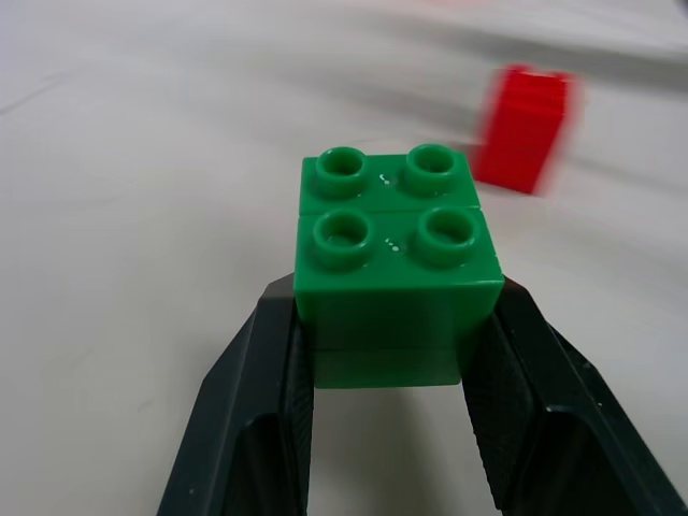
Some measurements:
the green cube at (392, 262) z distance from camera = 7.0 centimeters
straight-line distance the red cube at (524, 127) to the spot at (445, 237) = 11.8 centimeters
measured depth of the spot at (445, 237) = 7.3 centimeters
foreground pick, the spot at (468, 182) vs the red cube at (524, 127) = The spot at (468, 182)
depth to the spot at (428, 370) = 8.7 centimeters
